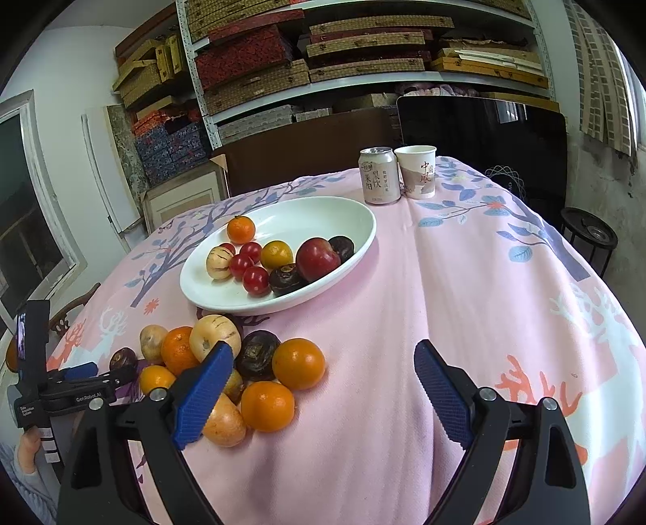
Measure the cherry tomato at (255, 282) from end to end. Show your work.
Real size ≈ 3.2 cm
Edge pixels: (254, 266), (257, 296)
Apparent size = sqrt((257 - 254)^2 + (296 - 266)^2) = 30 px
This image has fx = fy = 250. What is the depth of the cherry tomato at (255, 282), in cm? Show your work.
Distance = focal length * real size / apparent size = 250 * 3.2 / 30 = 26.7 cm
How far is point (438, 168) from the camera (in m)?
0.483
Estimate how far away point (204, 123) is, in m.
1.070
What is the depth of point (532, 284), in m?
0.177
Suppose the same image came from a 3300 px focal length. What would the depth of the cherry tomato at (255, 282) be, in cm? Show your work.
Distance = focal length * real size / apparent size = 3300 * 3.2 / 30 = 352.0 cm
